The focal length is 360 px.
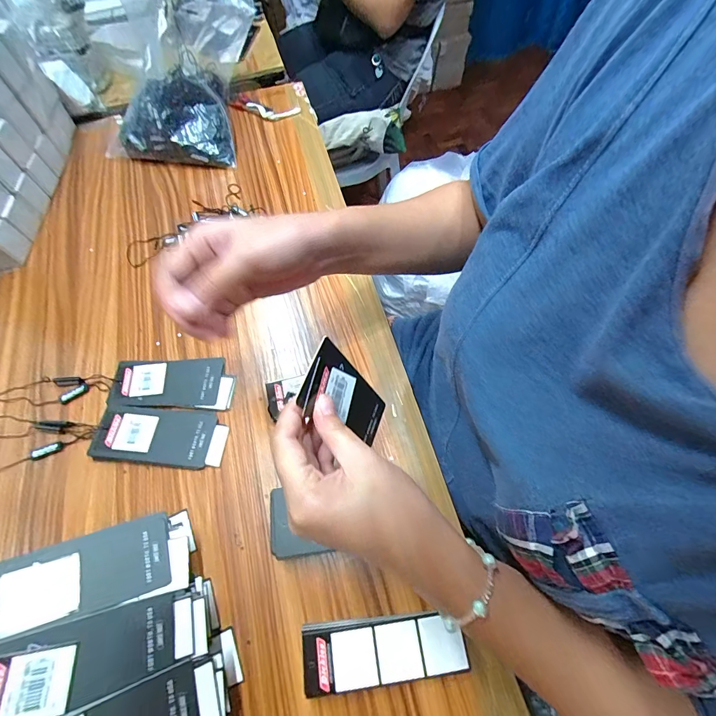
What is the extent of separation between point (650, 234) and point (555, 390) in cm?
8.5

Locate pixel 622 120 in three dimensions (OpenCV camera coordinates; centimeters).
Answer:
(11.8, -10.6, 16.0)

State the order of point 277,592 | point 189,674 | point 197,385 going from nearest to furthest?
point 189,674
point 277,592
point 197,385

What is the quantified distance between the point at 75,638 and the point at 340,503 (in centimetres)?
21.4

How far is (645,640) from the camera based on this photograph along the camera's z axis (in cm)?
15.8

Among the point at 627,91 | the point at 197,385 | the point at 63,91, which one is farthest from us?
the point at 63,91

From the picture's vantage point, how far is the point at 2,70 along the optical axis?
16.71 inches

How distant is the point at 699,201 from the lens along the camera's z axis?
5.24 inches

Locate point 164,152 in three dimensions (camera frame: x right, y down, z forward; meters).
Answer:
(-0.272, -0.289, 0.503)

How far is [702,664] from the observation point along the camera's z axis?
0.484 feet

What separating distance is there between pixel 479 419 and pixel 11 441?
440 millimetres

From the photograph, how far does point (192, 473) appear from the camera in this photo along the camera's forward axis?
0.334 meters

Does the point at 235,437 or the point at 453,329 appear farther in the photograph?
the point at 235,437

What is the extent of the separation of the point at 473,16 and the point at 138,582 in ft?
8.650

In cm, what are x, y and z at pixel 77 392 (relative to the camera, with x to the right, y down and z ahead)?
(-28.9, 3.6, 36.8)

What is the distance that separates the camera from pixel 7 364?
0.450 meters

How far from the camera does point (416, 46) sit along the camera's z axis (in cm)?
93.6

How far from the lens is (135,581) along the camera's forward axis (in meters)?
0.263

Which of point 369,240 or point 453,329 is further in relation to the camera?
point 369,240

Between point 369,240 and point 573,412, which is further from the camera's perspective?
point 369,240

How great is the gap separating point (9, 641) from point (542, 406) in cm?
35.8

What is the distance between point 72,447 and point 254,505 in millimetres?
191

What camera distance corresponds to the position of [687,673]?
0.475ft
